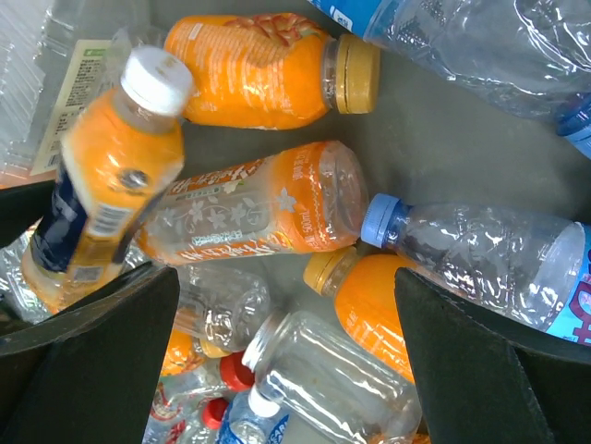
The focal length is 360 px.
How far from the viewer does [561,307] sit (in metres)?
0.161

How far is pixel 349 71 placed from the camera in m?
0.180

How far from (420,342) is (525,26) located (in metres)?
0.125

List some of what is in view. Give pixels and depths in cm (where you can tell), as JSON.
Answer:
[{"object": "flower-printed orange bottle", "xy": [249, 213], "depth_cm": 21.7}, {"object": "blue-capped clear bottle", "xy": [480, 268]}]

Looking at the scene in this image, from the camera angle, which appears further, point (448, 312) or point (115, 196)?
point (115, 196)

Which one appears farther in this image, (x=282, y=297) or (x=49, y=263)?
(x=282, y=297)

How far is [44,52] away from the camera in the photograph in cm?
22.1

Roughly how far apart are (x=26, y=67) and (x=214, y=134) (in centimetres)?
12.9

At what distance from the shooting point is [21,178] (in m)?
0.292

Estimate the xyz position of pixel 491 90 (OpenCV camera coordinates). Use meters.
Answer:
(0.080, -0.055, 0.146)

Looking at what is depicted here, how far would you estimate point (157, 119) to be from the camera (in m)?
0.181

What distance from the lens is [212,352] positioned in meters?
0.327

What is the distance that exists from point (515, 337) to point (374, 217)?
0.429ft

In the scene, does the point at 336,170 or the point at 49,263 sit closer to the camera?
the point at 336,170

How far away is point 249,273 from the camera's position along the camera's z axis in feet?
1.034

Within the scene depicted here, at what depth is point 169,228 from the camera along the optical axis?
0.257 meters

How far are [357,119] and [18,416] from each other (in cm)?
21.0

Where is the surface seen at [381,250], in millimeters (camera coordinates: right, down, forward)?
(61, 18, 254)
